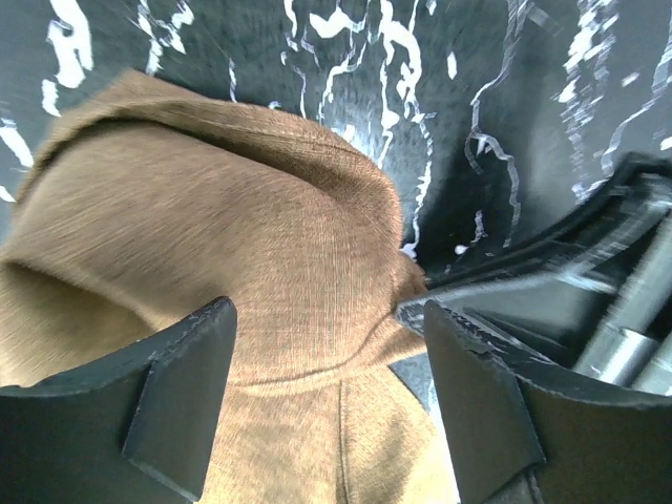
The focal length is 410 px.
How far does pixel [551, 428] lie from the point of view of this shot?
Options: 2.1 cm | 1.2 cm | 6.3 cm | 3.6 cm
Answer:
6.3 cm
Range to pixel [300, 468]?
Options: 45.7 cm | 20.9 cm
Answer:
20.9 cm
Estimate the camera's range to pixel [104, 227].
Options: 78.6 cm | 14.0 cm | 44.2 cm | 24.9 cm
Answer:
14.0 cm
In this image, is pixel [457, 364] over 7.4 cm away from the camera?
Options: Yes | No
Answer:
Yes
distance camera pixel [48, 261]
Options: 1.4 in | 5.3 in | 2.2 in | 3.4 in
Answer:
5.3 in
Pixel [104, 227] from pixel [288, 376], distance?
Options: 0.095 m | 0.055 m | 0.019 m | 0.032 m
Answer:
0.095 m
